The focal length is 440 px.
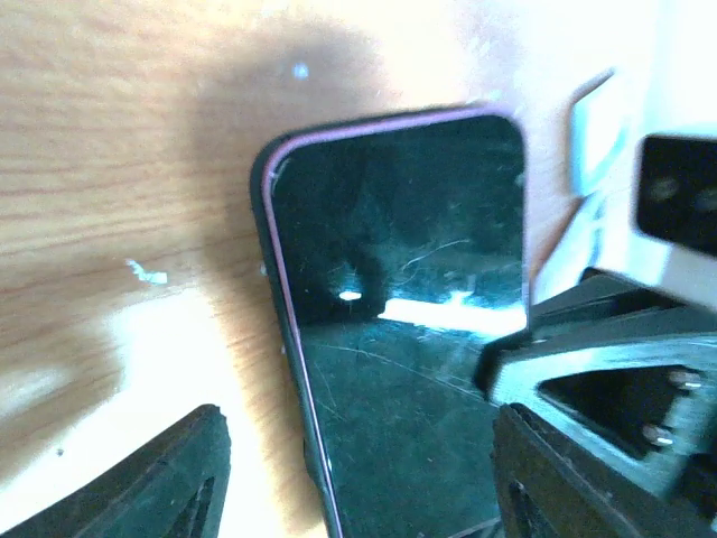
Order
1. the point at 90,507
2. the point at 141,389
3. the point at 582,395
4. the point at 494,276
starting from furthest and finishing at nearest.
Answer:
the point at 582,395
the point at 494,276
the point at 141,389
the point at 90,507

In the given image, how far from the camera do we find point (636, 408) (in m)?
0.150

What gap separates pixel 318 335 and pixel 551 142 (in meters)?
0.264

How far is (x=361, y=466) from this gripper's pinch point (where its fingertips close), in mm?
43

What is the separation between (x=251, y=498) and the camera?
0.137m

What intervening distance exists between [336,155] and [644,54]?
1.901 feet

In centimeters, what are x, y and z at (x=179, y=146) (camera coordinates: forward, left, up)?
(10.5, 4.2, 3.0)

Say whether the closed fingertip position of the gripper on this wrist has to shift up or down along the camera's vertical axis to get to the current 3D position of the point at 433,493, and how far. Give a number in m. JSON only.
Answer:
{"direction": "down", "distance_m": 0.039}

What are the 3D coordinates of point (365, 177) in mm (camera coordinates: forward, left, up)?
(104, -3, 22)

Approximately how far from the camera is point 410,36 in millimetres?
168

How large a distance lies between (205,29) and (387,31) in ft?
0.247

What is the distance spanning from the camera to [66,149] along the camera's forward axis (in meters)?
0.087

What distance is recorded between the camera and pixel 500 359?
0.434ft

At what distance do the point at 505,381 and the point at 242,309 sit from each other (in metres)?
0.082

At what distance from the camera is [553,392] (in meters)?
0.150

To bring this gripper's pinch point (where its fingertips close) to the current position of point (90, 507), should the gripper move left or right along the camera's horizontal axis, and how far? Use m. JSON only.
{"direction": "left", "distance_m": 0.035}

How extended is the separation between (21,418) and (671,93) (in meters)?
0.724

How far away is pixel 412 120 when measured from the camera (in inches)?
4.10

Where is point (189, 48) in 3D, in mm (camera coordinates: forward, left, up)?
(104, 39, 53)

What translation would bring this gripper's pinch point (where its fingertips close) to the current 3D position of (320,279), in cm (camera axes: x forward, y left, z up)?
(1.3, 1.0, 3.3)

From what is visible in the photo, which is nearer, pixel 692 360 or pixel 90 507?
pixel 90 507

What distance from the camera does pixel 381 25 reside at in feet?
0.507

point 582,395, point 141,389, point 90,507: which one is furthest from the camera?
point 582,395

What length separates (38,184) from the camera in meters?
0.085

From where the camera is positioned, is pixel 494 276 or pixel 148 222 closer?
pixel 148 222

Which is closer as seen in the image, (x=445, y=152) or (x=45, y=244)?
(x=45, y=244)

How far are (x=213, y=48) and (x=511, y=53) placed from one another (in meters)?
0.188
